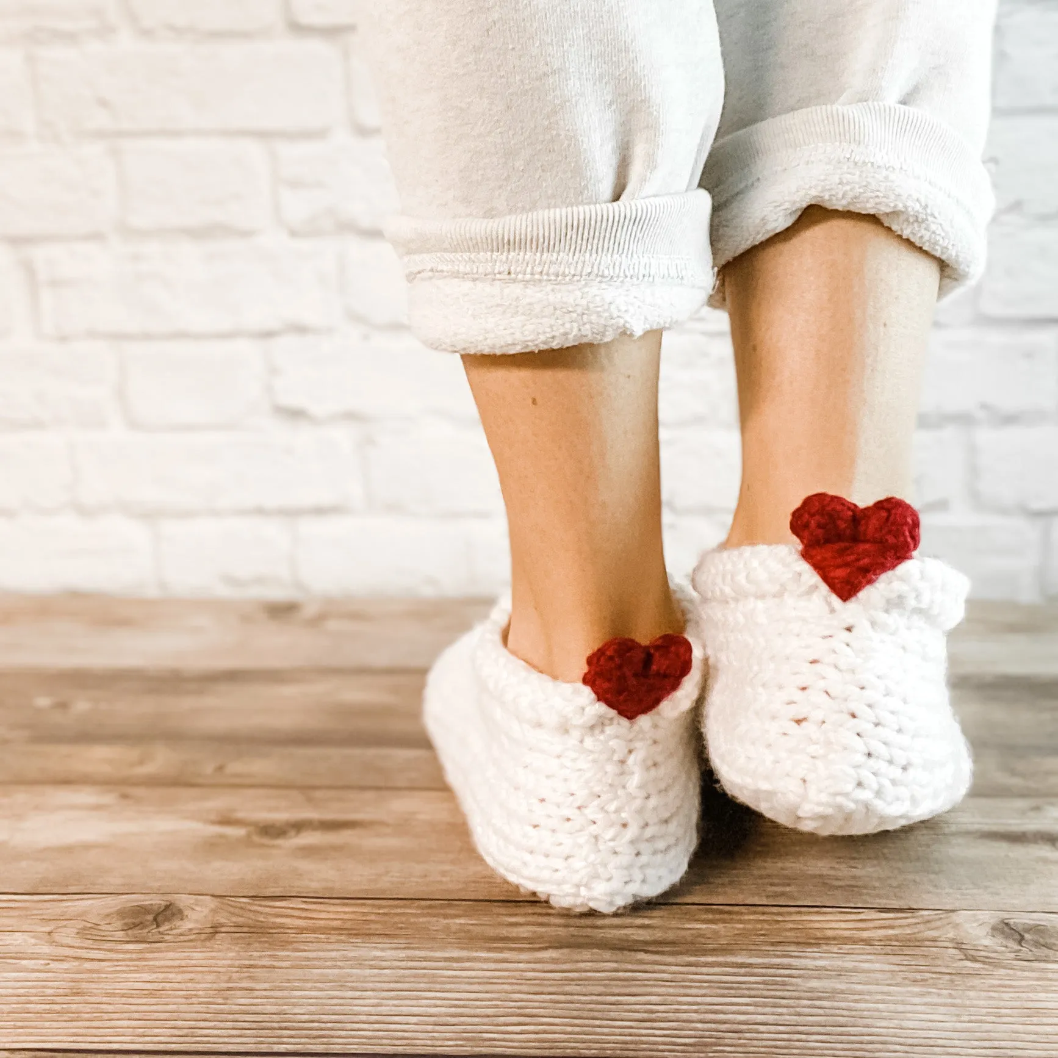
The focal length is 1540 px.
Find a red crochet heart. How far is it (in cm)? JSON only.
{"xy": [854, 540], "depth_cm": 59.5}
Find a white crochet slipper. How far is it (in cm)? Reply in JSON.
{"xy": [834, 672], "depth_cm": 58.9}
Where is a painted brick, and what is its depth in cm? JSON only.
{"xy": [194, 89], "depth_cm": 96.6}
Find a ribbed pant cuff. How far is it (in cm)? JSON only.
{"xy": [554, 274], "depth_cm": 56.0}
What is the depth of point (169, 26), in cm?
95.8
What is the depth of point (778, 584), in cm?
60.9
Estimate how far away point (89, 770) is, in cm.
77.3
